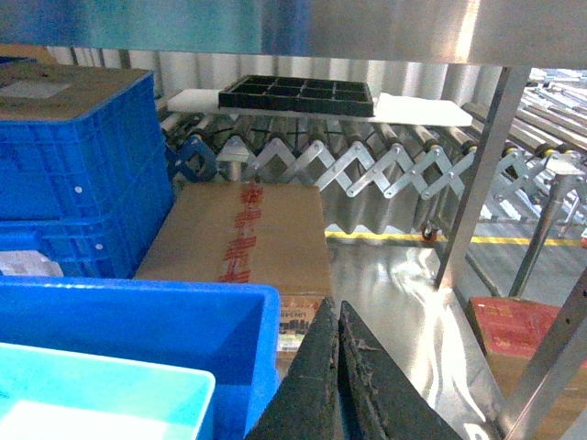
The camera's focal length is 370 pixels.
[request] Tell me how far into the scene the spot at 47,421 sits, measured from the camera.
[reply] 45.3 cm
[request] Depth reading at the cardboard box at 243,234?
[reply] 83.9 cm
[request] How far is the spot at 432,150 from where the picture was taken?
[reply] 100.7 cm
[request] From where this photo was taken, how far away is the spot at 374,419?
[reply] 6.4 cm
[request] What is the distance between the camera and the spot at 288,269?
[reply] 75.3 cm
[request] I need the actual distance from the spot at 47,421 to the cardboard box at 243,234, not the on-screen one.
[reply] 48.3 cm
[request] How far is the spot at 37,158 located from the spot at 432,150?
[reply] 89.0 cm
